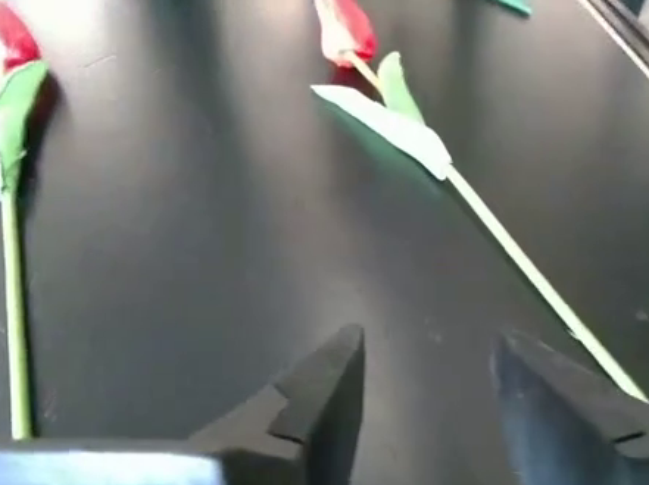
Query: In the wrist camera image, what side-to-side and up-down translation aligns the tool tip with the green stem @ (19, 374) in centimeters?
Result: left by 14.5 cm / down by 4.0 cm
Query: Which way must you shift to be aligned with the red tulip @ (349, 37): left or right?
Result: left
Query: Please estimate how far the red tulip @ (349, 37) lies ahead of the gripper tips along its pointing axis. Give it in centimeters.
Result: approx. 20.3 cm
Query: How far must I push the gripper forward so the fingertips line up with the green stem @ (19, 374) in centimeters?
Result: approx. 5.1 cm
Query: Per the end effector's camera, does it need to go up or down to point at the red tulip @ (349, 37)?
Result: up
